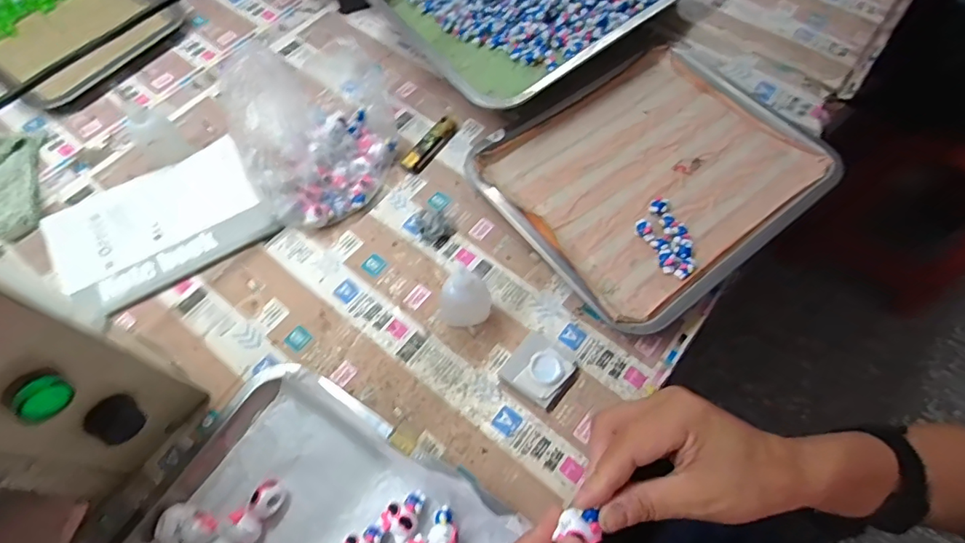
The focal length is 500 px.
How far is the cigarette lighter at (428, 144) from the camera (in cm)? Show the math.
Edge pixels: (454, 119), (406, 170)
Actual span ~ 7.7 cm
Span in pixels = sqrt((454 - 406)**2 + (170 - 119)**2) = 70 px
Depth = focal length * actual span / span in pixels = 500 * 7.7 / 70 = 55.0 cm
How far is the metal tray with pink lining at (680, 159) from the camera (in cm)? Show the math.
Edge pixels: (548, 267), (752, 97)
Actual span ~ 27.5 cm
Span in pixels = sqrt((752 - 548)**2 + (267 - 97)**2) = 266 px
Depth = focal length * actual span / span in pixels = 500 * 27.5 / 266 = 51.7 cm
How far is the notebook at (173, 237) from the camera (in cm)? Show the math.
Edge pixels: (57, 279), (252, 184)
Actual span ~ 21.6 cm
Span in pixels = sqrt((252 - 57)**2 + (279 - 184)**2) = 217 px
Depth = focal length * actual span / span in pixels = 500 * 21.6 / 217 = 49.8 cm
